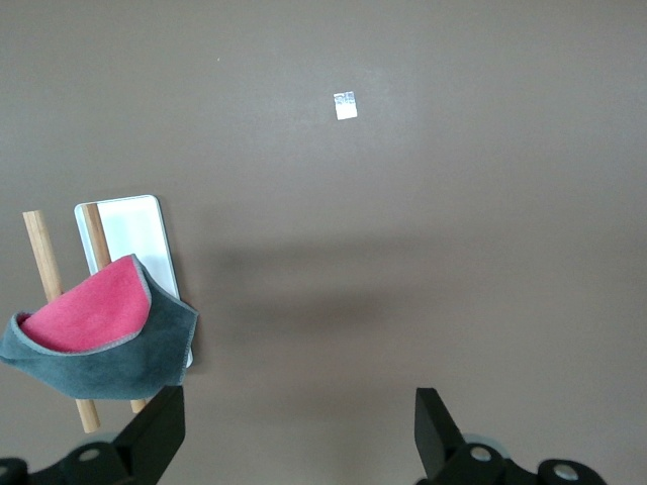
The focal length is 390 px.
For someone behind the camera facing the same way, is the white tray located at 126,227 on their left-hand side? Yes
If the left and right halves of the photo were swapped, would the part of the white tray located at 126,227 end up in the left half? No
